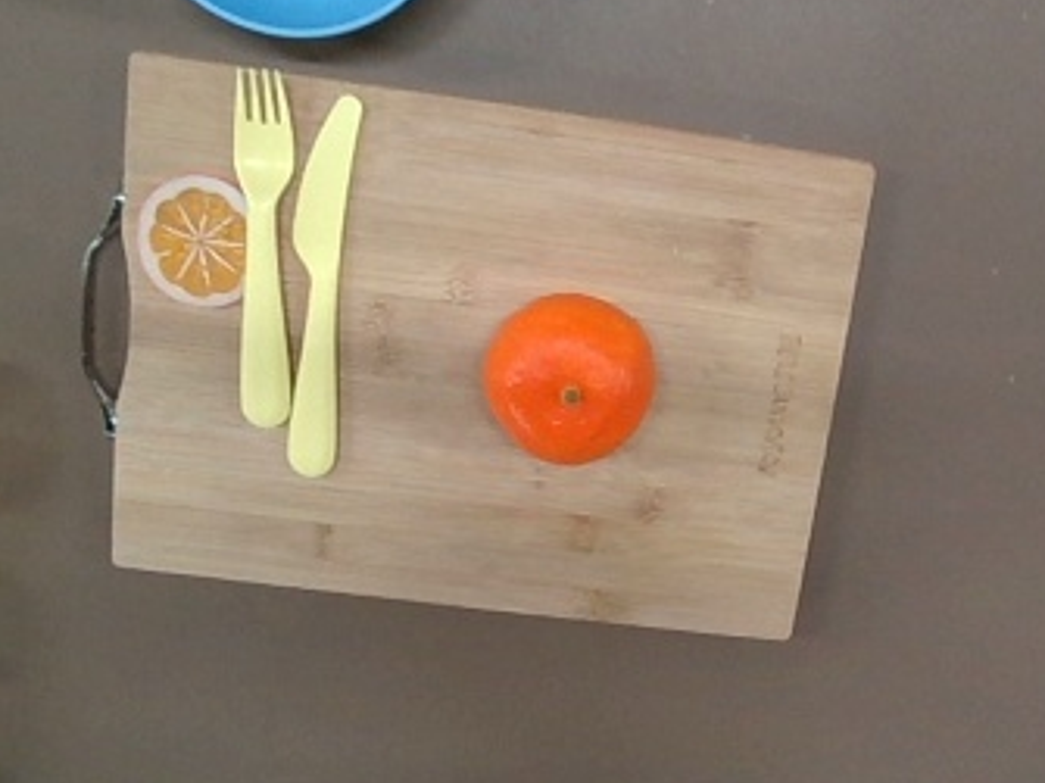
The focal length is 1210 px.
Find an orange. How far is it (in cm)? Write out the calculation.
Location: (569, 369)
Opposite edges: (569, 294), (569, 463)
Size in the image = 463 - 294 = 169 px
True size ≈ 7.3 cm
Depth = focal length × true size / size in the image = 1210 × 7.3 / 169 = 52.3 cm
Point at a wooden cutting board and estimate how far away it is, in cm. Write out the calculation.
Location: (485, 204)
Opposite edges: (131, 309), (830, 405)
Size in the image = √((830 - 131)² + (405 - 309)²) = 706 px
True size ≈ 32.1 cm
Depth = focal length × true size / size in the image = 1210 × 32.1 / 706 = 55.0 cm
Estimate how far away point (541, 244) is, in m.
0.547
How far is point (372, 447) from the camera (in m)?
0.564
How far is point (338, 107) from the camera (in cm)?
52.4
